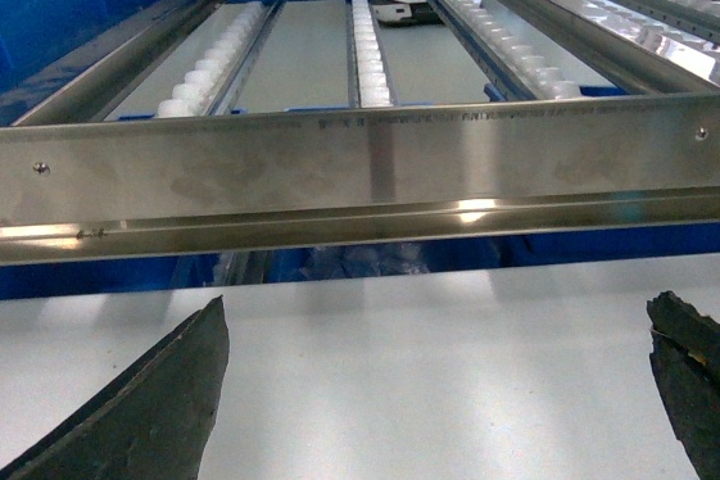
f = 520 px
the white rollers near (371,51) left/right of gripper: left
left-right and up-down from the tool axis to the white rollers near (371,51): 2.2 centimetres left, 5.4 centimetres down
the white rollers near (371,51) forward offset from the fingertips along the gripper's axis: 44.2 centimetres
